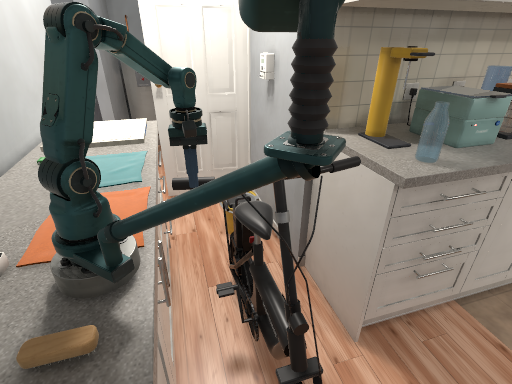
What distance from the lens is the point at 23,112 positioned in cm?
117.7

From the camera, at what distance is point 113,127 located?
1.42 meters

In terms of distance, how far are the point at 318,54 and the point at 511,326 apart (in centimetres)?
198.8

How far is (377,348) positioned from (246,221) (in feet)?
3.12

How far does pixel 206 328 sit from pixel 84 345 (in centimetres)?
119.3

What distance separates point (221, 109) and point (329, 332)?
186.8cm

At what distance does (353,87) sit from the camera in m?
1.43

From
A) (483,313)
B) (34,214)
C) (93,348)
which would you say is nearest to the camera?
(93,348)

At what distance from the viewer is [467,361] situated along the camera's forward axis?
133.0cm

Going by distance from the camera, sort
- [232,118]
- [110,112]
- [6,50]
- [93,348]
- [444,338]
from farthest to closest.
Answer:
[110,112]
[232,118]
[444,338]
[6,50]
[93,348]

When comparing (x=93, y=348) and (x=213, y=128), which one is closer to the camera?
(x=93, y=348)

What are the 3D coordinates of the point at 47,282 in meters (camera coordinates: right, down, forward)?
(-0.394, 0.171, 0.540)

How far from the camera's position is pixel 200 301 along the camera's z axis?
1633mm

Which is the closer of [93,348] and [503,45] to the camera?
[93,348]

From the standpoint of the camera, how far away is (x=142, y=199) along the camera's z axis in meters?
0.81

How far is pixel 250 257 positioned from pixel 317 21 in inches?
43.79

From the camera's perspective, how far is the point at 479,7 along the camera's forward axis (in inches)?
49.87

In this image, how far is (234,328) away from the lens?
4.855 feet

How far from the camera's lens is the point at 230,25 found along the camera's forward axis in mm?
2198

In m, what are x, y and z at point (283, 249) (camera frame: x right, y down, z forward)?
(0.079, 0.166, 0.825)

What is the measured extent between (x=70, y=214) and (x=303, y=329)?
2.160 ft

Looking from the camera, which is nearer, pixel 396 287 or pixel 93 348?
pixel 93 348

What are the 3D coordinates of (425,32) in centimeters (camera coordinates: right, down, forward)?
(83.5, -78.6, 140.9)
